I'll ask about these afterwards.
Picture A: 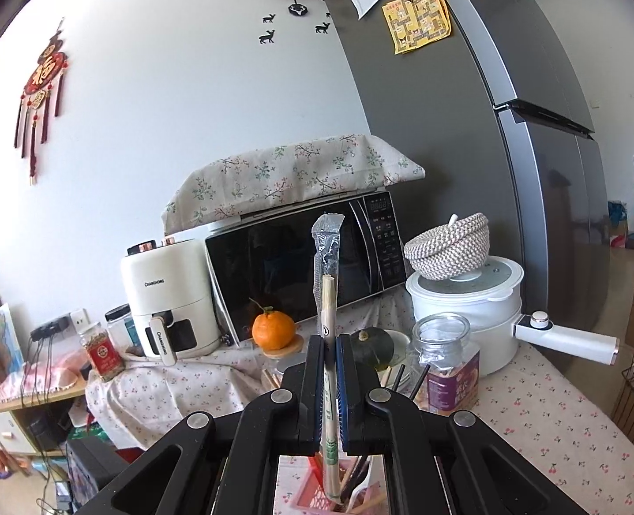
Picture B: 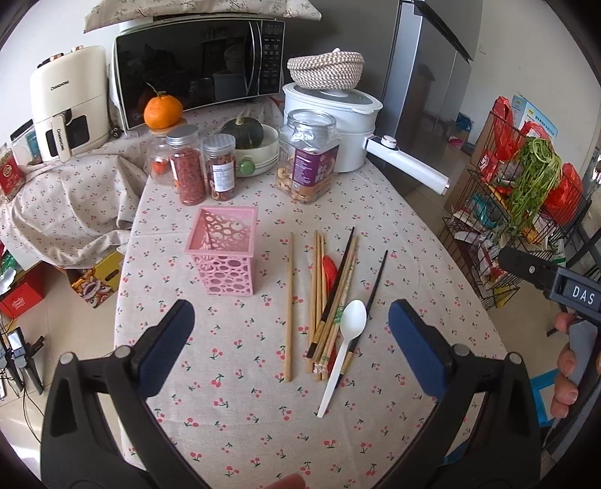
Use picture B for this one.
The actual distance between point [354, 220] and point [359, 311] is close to 19.9 centimetres.
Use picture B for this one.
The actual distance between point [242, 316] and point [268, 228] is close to 16.4 centimetres.
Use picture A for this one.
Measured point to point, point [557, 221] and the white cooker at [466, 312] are 35.3 centimetres apart.
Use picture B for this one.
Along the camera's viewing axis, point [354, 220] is 43.3 centimetres out.
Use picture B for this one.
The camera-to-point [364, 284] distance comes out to 33.6 centimetres.
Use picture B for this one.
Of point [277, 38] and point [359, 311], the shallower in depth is point [359, 311].
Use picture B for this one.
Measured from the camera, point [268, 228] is 39.8 centimetres away.
